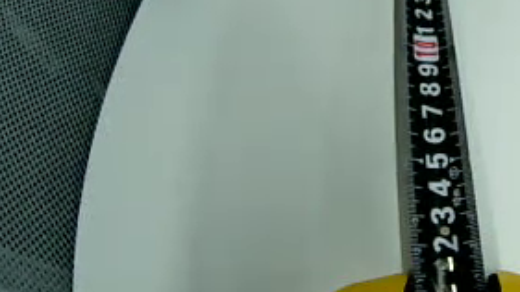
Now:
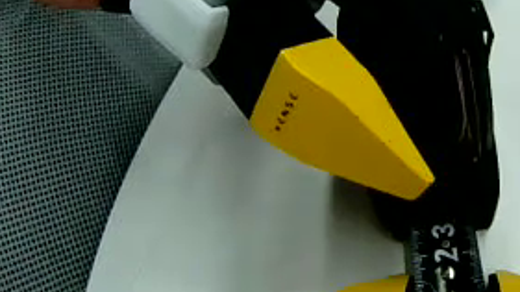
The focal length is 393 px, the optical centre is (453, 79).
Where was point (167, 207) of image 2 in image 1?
out of view
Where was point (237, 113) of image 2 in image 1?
out of view
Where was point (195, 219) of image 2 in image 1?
out of view
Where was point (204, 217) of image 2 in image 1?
out of view
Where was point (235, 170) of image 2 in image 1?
out of view
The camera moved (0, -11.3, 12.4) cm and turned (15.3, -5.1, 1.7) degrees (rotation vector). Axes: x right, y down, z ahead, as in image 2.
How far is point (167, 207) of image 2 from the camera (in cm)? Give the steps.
Same point in image 1: out of view, so can't triangulate
Estimated depth ≈ 16.1 cm
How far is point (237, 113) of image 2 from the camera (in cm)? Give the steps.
Same point in image 1: out of view, so can't triangulate
Estimated depth ≈ 21.6 cm
